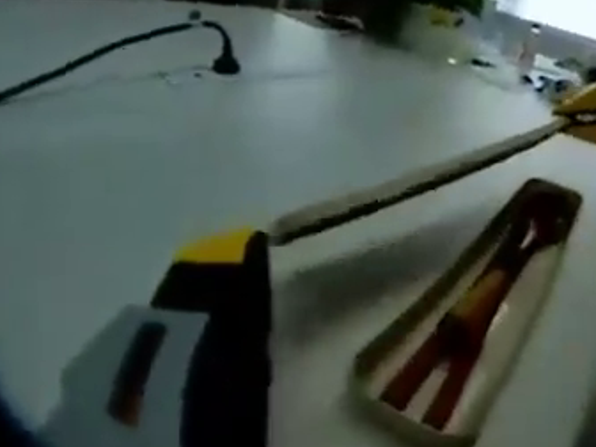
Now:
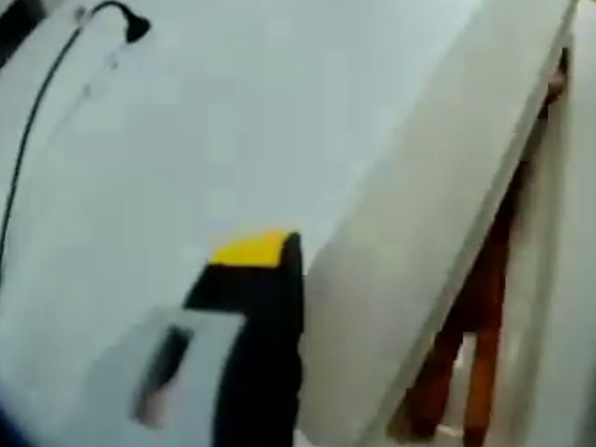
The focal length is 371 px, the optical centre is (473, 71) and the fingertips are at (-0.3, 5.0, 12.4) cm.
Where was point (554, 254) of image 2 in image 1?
[536, 323]
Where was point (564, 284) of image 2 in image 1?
[540, 346]
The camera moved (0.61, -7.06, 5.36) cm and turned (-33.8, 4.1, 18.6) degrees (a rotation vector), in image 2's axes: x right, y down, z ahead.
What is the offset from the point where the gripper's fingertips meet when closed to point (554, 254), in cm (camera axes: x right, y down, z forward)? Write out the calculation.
In image 1: (536, 323)
Lens distortion: too large to triangulate
Depth by eye: about 14.3 cm
Right of the camera: about 3.5 cm
Down from the camera: about 7.9 cm
Offset = (right, down, depth) - fingertips = (3.5, 7.9, 14.3) - (-0.3, 5.0, 12.4) = (3.8, 2.9, 1.9) cm
Between the fingers? no
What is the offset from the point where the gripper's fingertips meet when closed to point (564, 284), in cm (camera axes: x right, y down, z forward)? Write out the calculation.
In image 1: (540, 346)
Lens distortion: too large to triangulate
Depth by eye: about 13.3 cm
Right of the camera: about 3.8 cm
Down from the camera: about 8.9 cm
Offset = (right, down, depth) - fingertips = (3.8, 8.9, 13.3) - (-0.3, 5.0, 12.4) = (4.1, 3.9, 0.9) cm
Between the fingers? no
